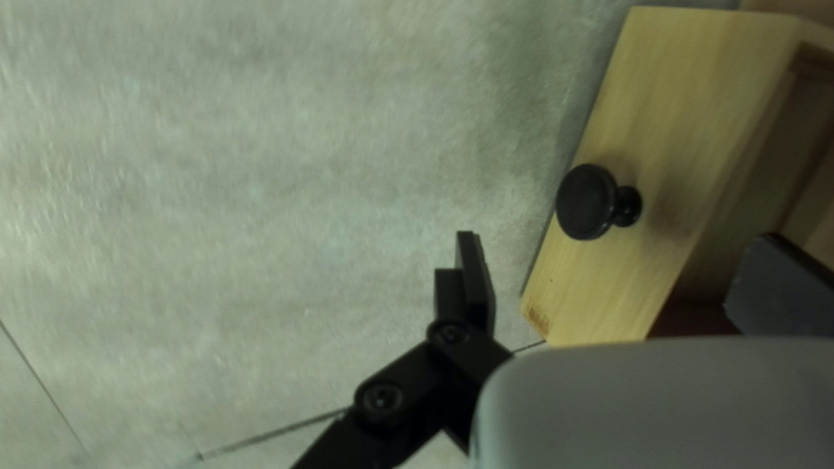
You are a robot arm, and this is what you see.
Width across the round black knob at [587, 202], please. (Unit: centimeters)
I'd put it at 3.0 cm.
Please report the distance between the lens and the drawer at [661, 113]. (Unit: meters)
About 0.180 m.
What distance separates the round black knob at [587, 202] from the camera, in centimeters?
18.3 cm or so.
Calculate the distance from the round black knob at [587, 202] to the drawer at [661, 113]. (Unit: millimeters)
Straight line: 44 mm.
